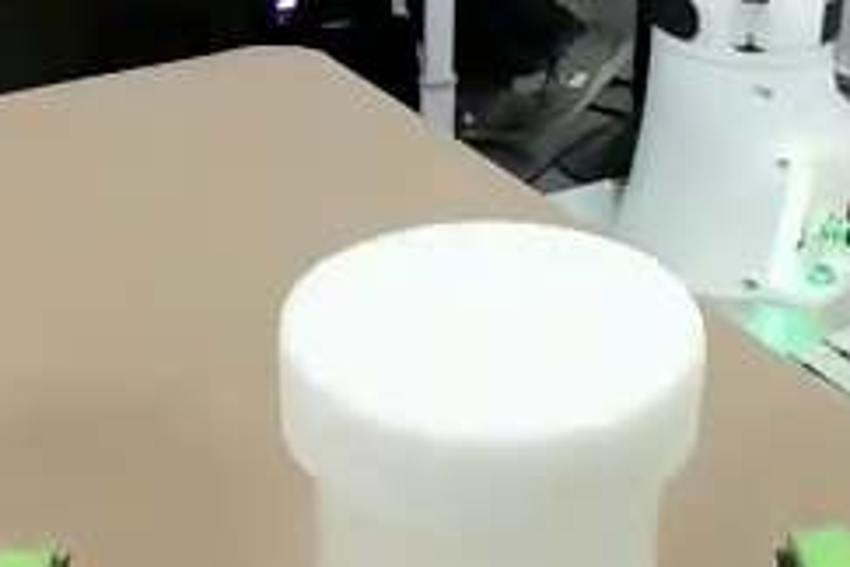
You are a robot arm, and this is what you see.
Check whether the width of the white round cap at (x=491, y=362) is under 28 mm. Yes or no? -> no
What's the depth to the white round cap at (x=491, y=362)? -> 143 mm
